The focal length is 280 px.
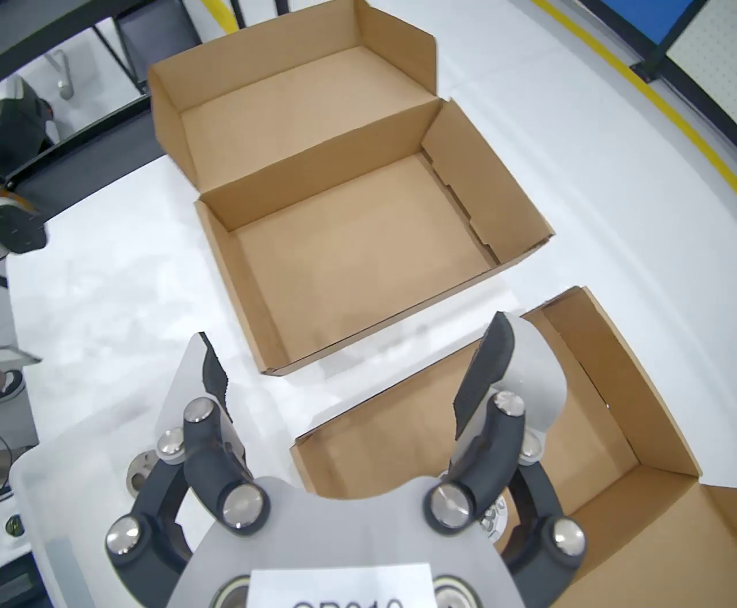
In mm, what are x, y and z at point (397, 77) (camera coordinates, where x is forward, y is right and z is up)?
(356, 45, 301)

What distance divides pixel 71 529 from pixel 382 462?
1.147ft

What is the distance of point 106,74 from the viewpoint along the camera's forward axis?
1.323m

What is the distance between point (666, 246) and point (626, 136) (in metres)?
0.243

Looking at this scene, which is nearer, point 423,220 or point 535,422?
point 535,422

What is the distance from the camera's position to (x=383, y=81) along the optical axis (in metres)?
0.357

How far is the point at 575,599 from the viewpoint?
195 millimetres

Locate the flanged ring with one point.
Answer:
[136,466]

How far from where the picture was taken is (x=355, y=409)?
0.927ft

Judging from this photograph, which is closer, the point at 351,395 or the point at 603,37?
the point at 351,395

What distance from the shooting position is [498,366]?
0.084 metres

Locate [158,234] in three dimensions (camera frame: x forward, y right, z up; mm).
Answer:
(365, -275, 92)

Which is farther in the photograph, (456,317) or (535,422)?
(456,317)

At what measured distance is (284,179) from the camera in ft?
1.072

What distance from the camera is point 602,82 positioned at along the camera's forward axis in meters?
0.538

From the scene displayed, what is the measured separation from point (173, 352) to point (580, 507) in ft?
1.547

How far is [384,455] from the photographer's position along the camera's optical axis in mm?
286

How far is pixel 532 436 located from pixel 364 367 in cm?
24.0
